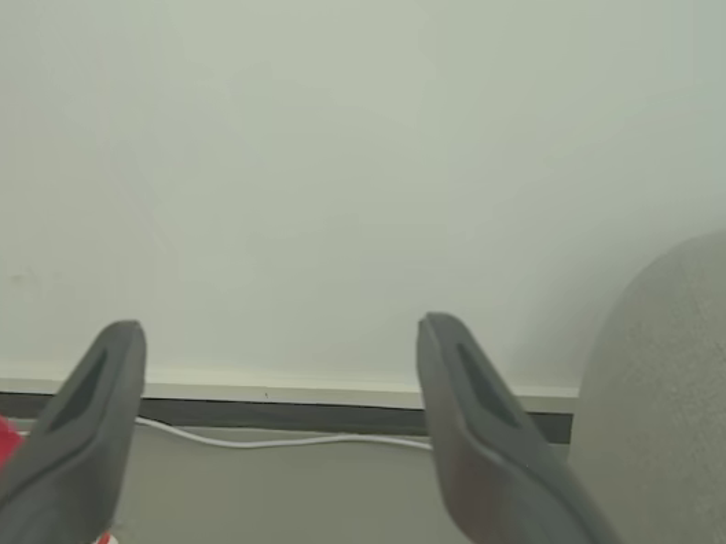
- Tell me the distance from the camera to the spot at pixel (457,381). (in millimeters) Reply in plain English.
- 97 millimeters from the camera.
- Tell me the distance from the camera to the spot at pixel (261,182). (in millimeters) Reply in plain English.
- 636 millimeters from the camera.
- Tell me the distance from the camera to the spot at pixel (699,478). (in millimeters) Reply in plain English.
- 346 millimeters from the camera.
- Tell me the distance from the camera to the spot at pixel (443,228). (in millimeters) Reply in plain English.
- 651 millimeters from the camera.
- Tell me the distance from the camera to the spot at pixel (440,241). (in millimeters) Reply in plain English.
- 658 millimeters from the camera.
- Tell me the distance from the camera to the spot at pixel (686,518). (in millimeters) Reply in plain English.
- 347 millimeters from the camera.
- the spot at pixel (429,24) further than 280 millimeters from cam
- yep
